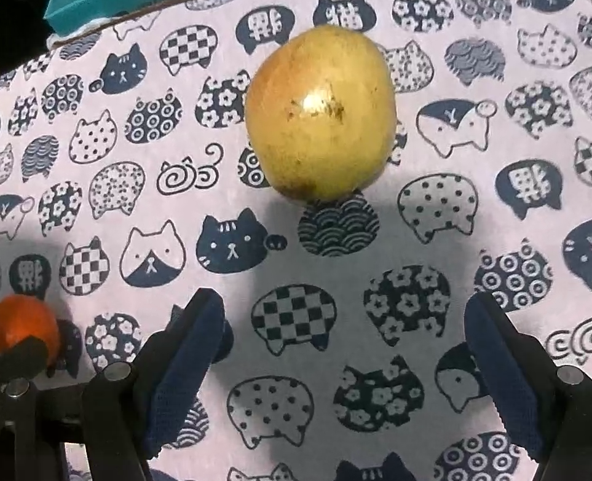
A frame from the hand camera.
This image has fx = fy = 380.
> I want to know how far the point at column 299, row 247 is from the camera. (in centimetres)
Depth: 19.1 centimetres.
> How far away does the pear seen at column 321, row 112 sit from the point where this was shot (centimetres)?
Close to 14.2 centimetres.
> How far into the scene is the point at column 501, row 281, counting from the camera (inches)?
Somewhere near 6.4 inches.
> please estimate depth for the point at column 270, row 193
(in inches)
7.9 inches.
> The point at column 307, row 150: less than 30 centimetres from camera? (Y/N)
Y
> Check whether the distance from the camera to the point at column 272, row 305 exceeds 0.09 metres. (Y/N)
Y
